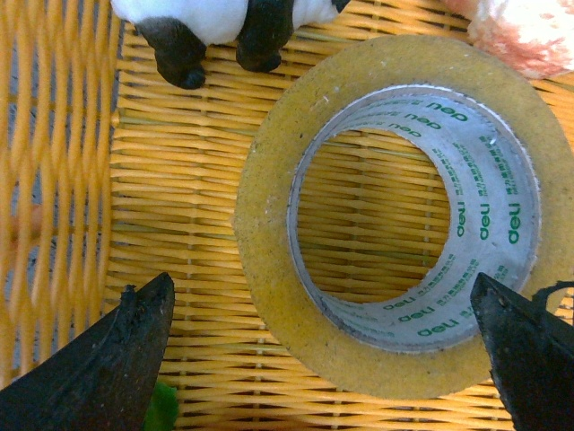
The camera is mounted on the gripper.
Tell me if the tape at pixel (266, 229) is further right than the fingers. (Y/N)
N
